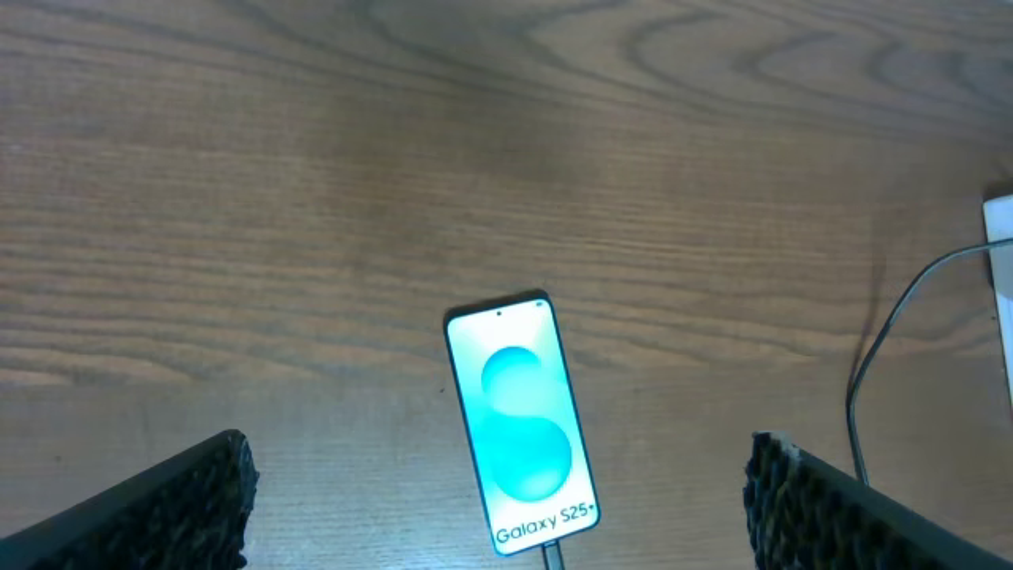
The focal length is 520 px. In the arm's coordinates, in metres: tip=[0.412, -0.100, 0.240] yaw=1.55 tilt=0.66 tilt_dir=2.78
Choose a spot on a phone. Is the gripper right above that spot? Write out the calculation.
Phone: at (504, 342)
Going straight down, the gripper lands at: (411, 396)
Gap right in the image: about 0.057 m
Gap up in the image: about 0.035 m
Image right, in the arm's axes = (cos(yaw), sin(yaw)) = (cos(1.55), sin(1.55)) = (0.021, 1.000)
Image up, in the arm's axes = (-sin(yaw), cos(yaw)) = (-1.000, 0.021)
Move = gap right * image right + gap up * image up = 0.057 * (0.021, 1.000) + 0.035 * (-1.000, 0.021) = (-0.034, 0.058) m
New position = tip + move = (0.412, -0.100) + (-0.034, 0.058) = (0.378, -0.042) m
Length of the move = sqrt((-0.034)^2 + 0.058^2) = 0.067 m
Lined up (within 0.02 m)? 0.067 >= 0.02, so no
